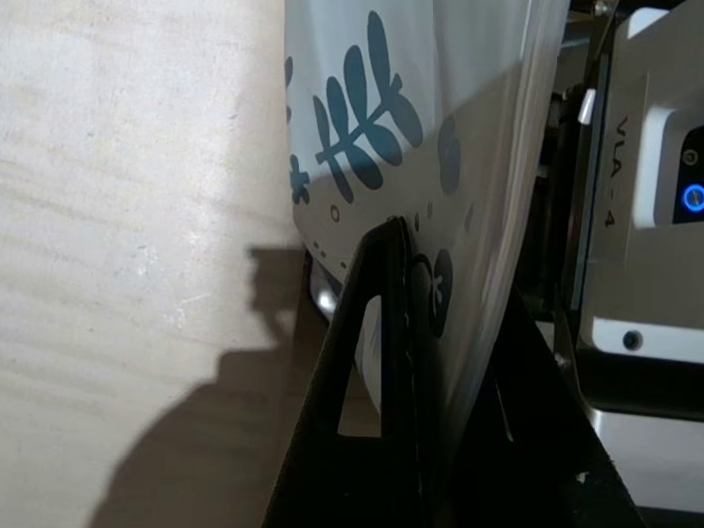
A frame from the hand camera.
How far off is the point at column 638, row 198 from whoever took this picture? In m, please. About 0.325 meters from the camera.
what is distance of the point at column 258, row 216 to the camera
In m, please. The depth is 0.252 meters.
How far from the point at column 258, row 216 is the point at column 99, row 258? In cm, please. Roughly 6.1 centimeters in a straight line.
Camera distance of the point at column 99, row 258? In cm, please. Maybe 24.5 centimeters.
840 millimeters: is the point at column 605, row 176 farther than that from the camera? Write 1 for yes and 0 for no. 0
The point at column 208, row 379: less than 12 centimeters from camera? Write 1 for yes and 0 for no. 0
